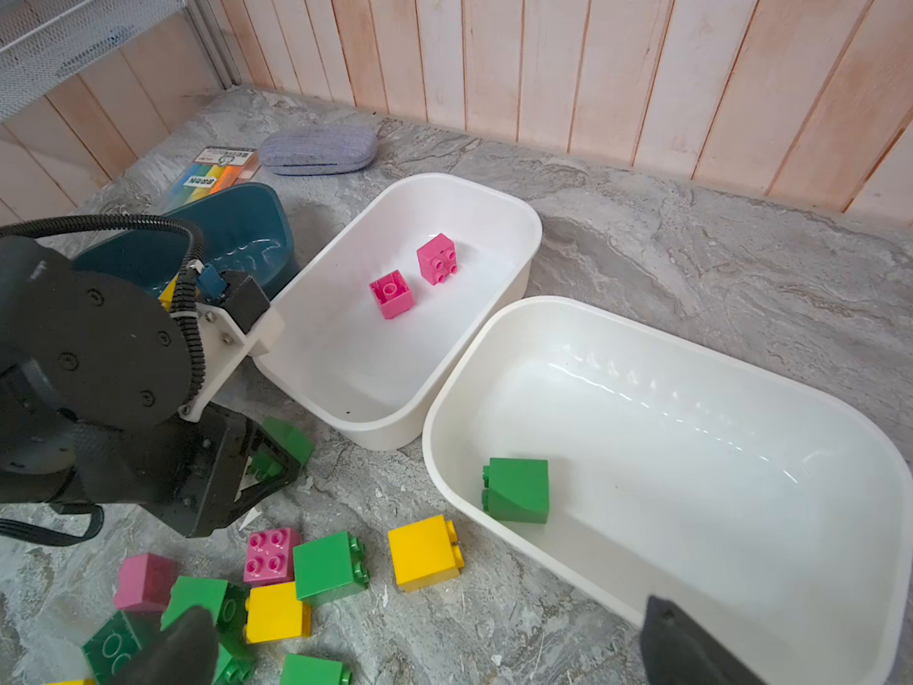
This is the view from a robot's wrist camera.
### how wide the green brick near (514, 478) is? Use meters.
0.042

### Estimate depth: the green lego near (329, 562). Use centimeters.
28.4

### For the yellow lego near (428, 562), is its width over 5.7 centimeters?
No

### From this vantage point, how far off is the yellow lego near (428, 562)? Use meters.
0.273

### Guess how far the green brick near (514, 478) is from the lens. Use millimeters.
286

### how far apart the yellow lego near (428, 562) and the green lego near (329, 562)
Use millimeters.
66

